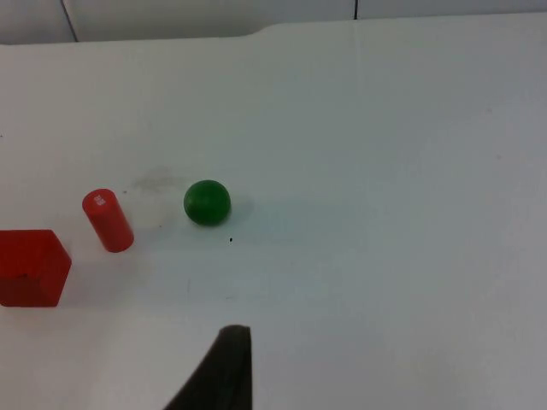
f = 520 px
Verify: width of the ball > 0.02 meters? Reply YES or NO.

YES

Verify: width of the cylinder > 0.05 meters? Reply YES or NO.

NO

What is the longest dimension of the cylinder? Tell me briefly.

close to 0.065 meters

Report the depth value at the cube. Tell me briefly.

Close to 0.423 meters.

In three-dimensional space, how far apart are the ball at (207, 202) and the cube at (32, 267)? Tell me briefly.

About 0.155 meters apart.

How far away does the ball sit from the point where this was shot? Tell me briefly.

Approximately 0.480 meters.

